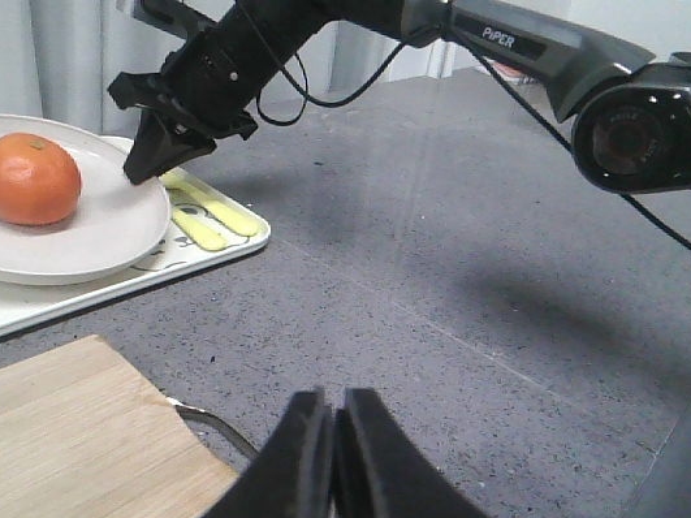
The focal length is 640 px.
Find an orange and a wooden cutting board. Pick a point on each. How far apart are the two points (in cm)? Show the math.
Orange: at (26, 178), depth ~ 45.6 cm
Wooden cutting board: at (61, 469), depth ~ 31.1 cm
Difference in the image plane ~ 18.5 cm
Depth difference = 45.6 - 31.1 = 14.5 cm
Distance = sqrt(difference in the image plane**2 + depth difference**2) = sqrt(18.5**2 + 14.5**2) = 23.5 cm
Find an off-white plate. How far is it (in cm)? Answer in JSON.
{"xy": [119, 221], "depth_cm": 52.8}
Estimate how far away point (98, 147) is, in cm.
58.2
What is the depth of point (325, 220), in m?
0.618
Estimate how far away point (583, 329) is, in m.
0.512
